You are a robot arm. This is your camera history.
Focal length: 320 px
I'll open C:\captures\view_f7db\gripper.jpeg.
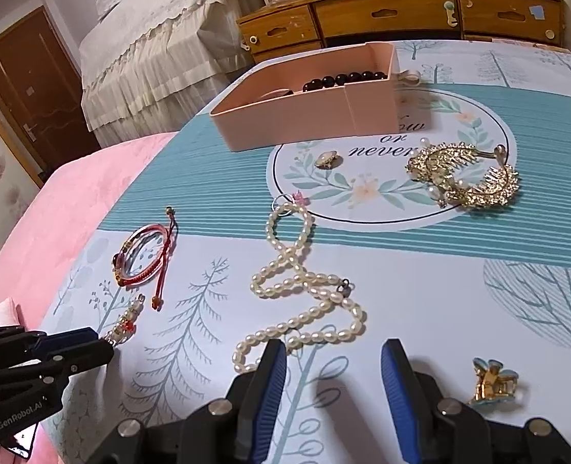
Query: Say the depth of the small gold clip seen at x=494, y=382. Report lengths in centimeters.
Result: 8.7 cm.
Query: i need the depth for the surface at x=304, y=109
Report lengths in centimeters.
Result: 25.0 cm.
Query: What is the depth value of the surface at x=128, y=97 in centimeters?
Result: 156.6 cm.
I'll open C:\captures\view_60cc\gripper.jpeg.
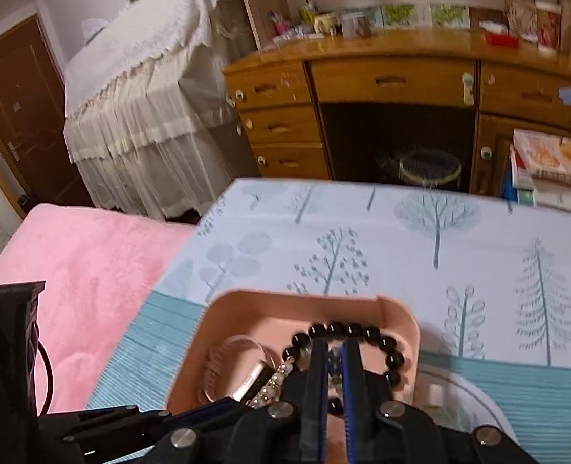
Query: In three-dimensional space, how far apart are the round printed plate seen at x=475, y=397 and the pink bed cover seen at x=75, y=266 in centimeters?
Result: 93.5 cm.
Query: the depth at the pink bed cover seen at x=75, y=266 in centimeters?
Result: 74.4 cm.
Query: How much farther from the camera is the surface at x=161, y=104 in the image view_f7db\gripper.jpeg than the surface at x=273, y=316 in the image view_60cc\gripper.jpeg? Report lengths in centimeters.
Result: 119.8 cm.
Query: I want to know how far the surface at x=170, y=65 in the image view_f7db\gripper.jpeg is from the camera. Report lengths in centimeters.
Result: 127.3 cm.
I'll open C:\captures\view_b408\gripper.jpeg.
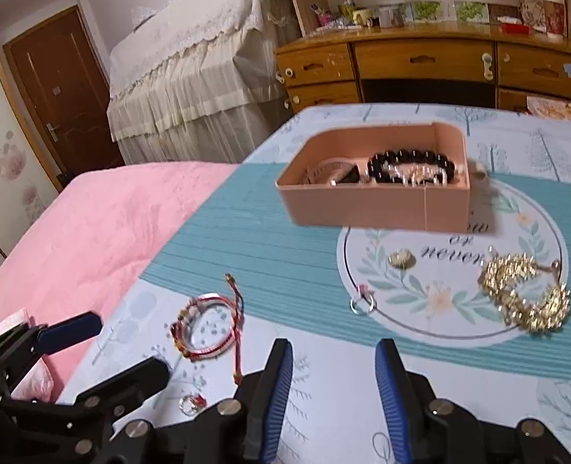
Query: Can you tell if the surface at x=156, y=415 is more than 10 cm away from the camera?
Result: Yep.
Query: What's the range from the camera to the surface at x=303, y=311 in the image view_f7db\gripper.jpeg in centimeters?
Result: 15.9 cm.
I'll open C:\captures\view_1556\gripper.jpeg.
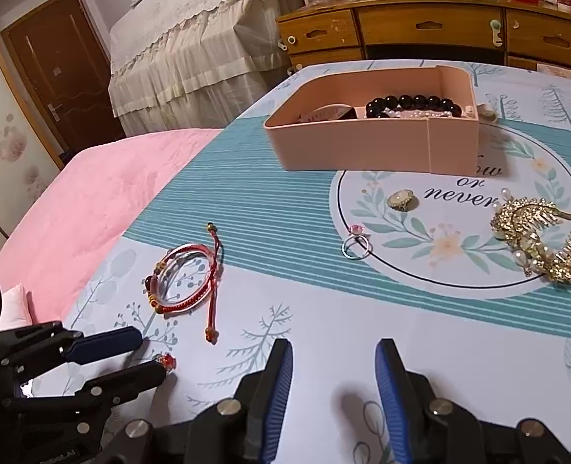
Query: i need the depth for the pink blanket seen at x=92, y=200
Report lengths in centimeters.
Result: 86.4 cm.
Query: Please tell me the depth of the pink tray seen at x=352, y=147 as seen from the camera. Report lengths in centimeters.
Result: 23.6 cm.
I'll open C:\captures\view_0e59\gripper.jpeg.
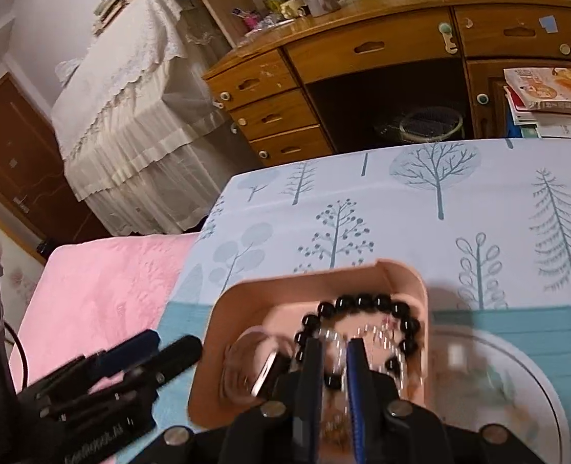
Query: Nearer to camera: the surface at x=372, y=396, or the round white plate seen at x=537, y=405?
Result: The surface at x=372, y=396.
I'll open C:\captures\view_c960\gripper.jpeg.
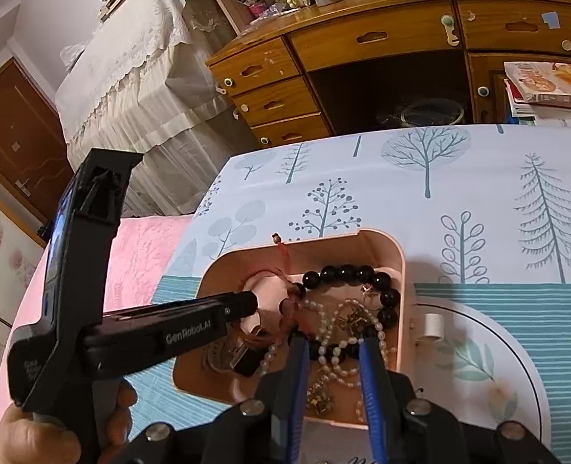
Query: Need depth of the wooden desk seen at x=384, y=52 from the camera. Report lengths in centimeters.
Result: 75.7 cm.
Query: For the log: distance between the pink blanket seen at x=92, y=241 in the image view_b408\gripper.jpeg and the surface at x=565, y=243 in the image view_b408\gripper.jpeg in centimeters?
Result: 104.1 cm.
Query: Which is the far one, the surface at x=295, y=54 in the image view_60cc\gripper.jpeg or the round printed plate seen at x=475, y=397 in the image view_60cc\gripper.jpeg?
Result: The surface at x=295, y=54 in the image view_60cc\gripper.jpeg.
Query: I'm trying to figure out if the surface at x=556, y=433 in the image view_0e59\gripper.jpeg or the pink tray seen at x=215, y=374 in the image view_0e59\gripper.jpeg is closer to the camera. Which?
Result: The surface at x=556, y=433 in the image view_0e59\gripper.jpeg.
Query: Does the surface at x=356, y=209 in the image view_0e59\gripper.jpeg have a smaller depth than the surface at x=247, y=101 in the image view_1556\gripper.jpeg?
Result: Yep.
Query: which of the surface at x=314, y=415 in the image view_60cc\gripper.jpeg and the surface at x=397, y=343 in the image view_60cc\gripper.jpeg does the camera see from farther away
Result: The surface at x=397, y=343 in the image view_60cc\gripper.jpeg.
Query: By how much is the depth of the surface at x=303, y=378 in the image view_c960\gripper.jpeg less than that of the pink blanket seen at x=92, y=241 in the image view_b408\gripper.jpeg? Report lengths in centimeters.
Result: 72.8 cm.
